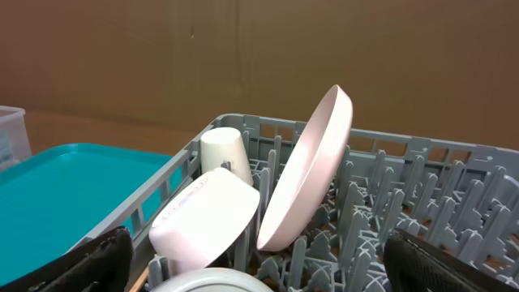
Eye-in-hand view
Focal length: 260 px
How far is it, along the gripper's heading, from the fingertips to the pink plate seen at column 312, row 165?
Approximately 3.6 in.
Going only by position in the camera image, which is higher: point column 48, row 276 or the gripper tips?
The gripper tips.
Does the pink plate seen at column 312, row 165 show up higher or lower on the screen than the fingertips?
Higher.
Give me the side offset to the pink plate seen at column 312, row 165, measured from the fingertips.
1.5 in to the right.
